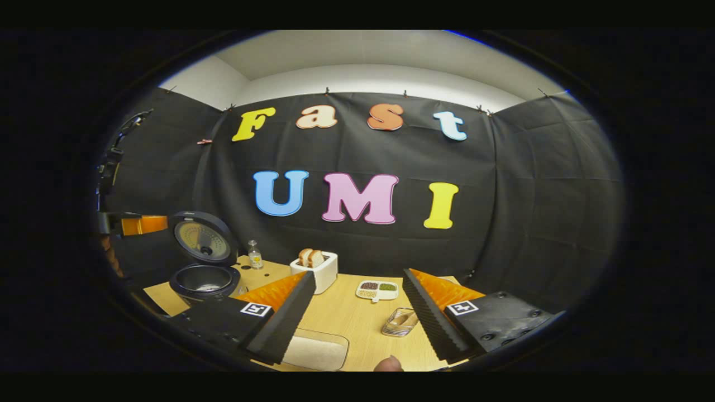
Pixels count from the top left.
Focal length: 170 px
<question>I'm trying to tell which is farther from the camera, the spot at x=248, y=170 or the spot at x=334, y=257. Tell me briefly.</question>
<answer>The spot at x=248, y=170, by depth.</answer>
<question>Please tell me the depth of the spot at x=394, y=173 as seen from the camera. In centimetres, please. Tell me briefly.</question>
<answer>Approximately 76 cm.</answer>
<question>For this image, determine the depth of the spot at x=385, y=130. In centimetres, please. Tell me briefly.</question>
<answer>I'd say 73 cm.</answer>
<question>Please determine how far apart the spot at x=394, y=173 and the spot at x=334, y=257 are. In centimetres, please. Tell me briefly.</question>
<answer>I get 51 cm.</answer>
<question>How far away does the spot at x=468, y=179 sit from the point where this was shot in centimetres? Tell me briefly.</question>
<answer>I'd estimate 72 cm.</answer>
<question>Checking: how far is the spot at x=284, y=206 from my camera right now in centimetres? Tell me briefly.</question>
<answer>The camera is 83 cm from the spot at x=284, y=206.</answer>
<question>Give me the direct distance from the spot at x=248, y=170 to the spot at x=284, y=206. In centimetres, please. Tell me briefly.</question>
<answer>I get 37 cm.</answer>
